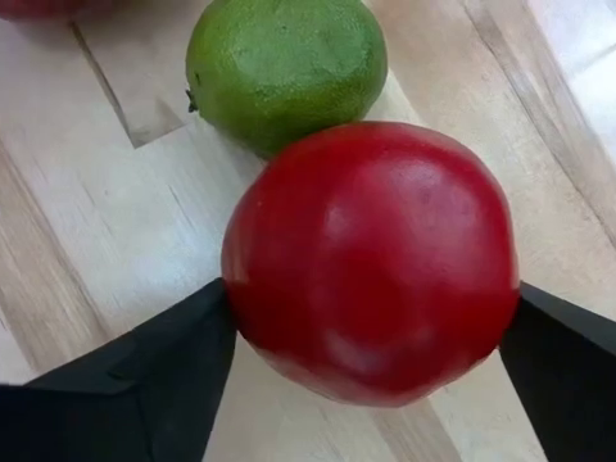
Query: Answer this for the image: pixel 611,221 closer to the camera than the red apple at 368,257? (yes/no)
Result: no
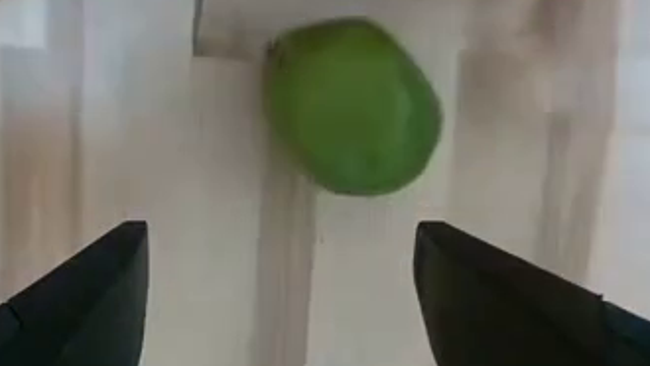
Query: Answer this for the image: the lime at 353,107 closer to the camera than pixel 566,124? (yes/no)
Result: yes
